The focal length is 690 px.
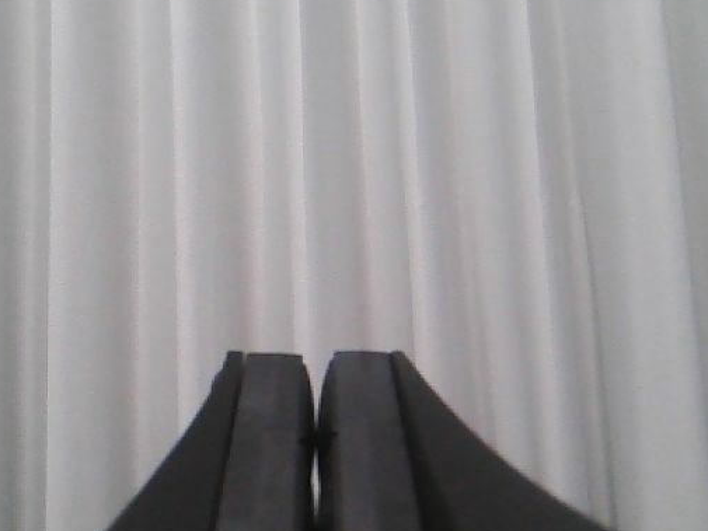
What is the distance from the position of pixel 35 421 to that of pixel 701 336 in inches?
29.60

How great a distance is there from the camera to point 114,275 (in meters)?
0.797

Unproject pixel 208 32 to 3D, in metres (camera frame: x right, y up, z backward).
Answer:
(-0.171, 0.273, -0.793)

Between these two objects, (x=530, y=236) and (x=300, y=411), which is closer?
(x=300, y=411)

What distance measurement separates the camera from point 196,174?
78.9 centimetres

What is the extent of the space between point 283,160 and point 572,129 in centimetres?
33.1

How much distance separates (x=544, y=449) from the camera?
75.8cm

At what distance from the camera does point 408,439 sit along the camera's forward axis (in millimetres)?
94

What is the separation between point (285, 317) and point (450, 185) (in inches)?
9.58

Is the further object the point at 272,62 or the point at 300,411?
the point at 272,62

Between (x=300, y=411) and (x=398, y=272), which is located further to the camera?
(x=398, y=272)

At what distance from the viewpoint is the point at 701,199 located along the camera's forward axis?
2.565ft

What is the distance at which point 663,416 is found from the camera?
0.751 metres

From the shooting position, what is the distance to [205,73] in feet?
2.597

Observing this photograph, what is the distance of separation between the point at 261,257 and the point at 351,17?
0.988 feet

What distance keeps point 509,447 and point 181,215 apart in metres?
0.453

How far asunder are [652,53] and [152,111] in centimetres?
56.9

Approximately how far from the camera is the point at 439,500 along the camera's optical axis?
76 millimetres

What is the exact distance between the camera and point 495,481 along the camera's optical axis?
0.260ft

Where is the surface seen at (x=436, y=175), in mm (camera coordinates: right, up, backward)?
(95, 104, -795)

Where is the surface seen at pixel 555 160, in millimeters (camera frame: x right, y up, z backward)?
(229, 120, -792)
